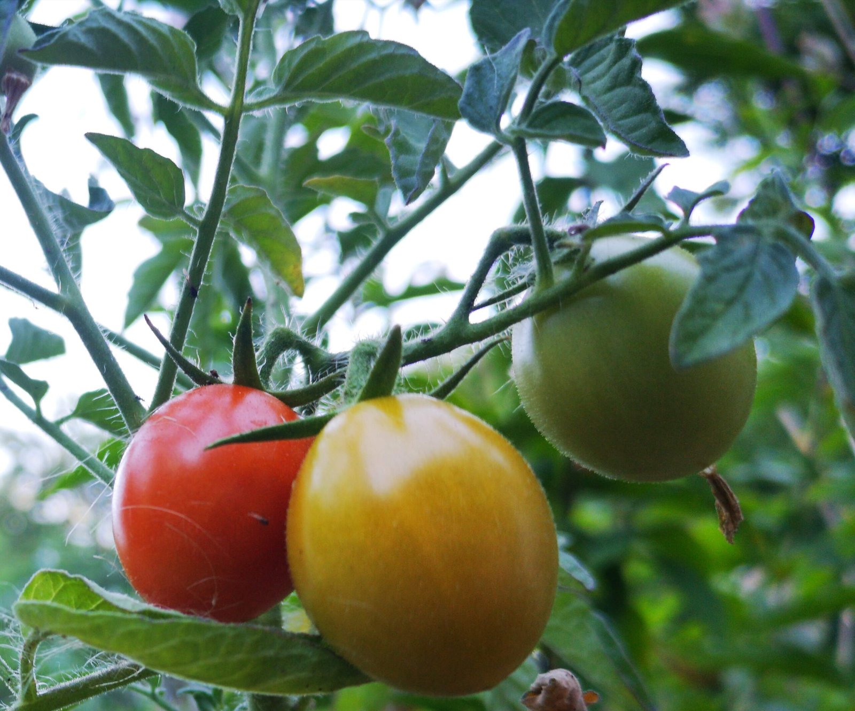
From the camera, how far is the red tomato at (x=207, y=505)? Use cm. Approximately 15.7cm
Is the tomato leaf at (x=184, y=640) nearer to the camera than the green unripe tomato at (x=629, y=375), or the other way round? The tomato leaf
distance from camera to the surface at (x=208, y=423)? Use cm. Approximately 16.2cm
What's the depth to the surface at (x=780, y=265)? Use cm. Approximately 14.5cm
